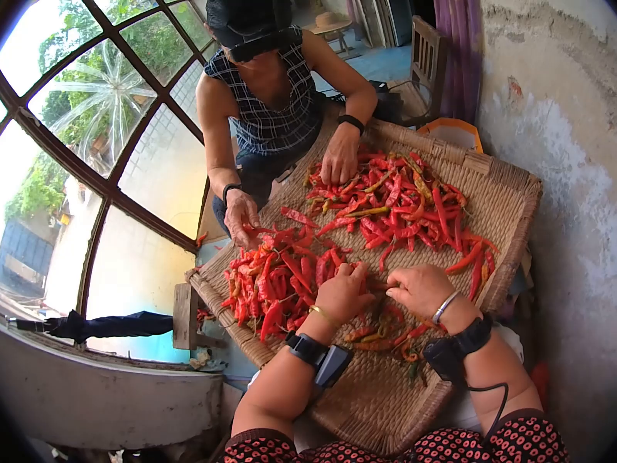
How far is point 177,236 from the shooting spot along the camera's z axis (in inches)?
43.19

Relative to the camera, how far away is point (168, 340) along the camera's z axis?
2.692 feet

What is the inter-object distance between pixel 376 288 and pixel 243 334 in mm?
283

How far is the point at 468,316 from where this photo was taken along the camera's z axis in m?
0.23

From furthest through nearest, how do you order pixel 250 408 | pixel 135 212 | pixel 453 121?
pixel 135 212 → pixel 453 121 → pixel 250 408

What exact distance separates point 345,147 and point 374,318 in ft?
1.18

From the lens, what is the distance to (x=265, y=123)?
630 millimetres

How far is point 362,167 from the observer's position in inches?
20.76

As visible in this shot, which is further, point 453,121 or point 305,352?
point 453,121

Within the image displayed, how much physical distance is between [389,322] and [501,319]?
1.461 feet

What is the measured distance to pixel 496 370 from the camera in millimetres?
191

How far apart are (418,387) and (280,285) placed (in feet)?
1.09

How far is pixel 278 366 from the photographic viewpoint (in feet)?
1.01

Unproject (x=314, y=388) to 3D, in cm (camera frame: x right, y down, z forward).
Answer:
(0.6, 25.0, 31.7)

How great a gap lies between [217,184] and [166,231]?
0.68 metres

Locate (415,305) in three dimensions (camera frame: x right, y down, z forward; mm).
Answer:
(142, 99, 283)

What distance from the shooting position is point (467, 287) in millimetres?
387

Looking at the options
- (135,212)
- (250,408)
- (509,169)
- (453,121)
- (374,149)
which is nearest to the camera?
(250,408)

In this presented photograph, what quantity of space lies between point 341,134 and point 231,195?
0.28 meters

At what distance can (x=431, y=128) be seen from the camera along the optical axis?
66.6cm

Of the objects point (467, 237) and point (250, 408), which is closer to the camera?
point (250, 408)

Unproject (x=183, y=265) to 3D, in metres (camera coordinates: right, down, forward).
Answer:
(-0.639, 0.177, 1.087)
